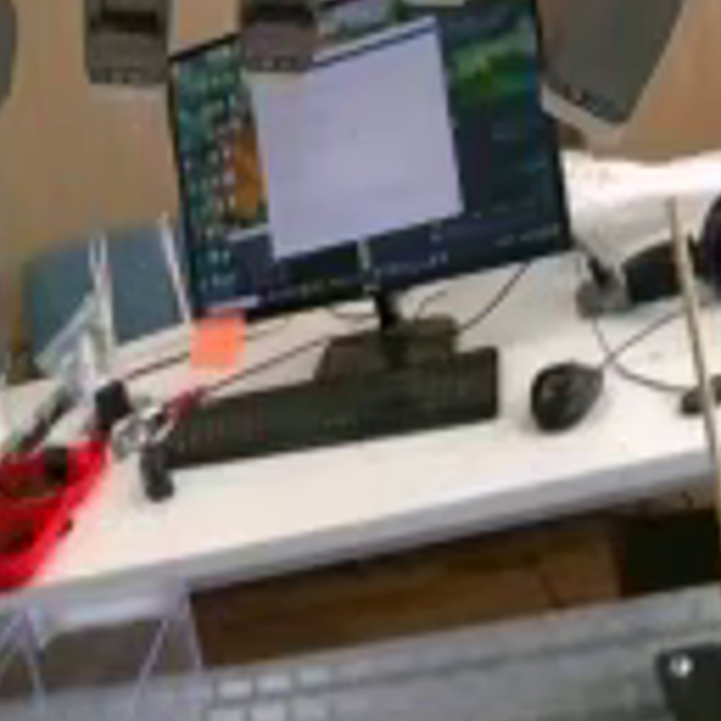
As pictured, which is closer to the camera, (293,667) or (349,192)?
(293,667)

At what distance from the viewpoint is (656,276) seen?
1047 millimetres

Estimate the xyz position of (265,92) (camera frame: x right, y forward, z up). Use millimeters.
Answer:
(-139, 1087, 294)

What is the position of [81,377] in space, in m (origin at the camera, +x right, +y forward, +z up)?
(-0.439, 1.171, -0.021)

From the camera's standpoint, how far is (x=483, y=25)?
1016 millimetres

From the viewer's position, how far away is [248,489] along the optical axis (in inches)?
34.21

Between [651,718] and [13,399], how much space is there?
1380mm

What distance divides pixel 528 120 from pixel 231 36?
0.43 meters

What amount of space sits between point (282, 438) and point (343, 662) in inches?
18.98

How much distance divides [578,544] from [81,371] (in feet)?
3.79

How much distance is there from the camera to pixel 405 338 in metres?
1.13

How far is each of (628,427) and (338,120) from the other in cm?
50.6

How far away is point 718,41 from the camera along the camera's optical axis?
2.40 meters

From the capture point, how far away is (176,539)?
800mm

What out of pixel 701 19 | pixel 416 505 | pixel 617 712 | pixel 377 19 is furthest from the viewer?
pixel 701 19

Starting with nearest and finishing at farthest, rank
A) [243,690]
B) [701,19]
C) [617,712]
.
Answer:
[617,712], [243,690], [701,19]

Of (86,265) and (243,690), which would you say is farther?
(86,265)

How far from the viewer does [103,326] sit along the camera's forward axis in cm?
123.5

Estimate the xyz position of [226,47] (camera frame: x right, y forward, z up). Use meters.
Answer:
(-0.198, 1.092, 0.348)

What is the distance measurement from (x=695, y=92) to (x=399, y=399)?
6.230 ft

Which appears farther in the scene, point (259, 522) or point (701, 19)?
point (701, 19)

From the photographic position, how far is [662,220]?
1095 millimetres

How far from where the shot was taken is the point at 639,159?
2.44 metres
